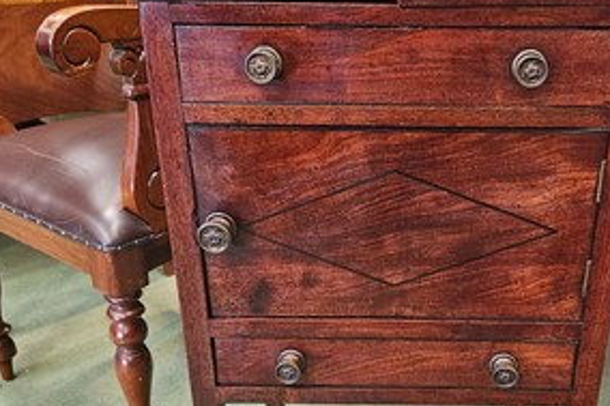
The span of the cabinet door panel along its longest direction is 0.394 m.
The real-world length of the bottom drawer seen at (394, 361) comes to approximately 0.381 m.
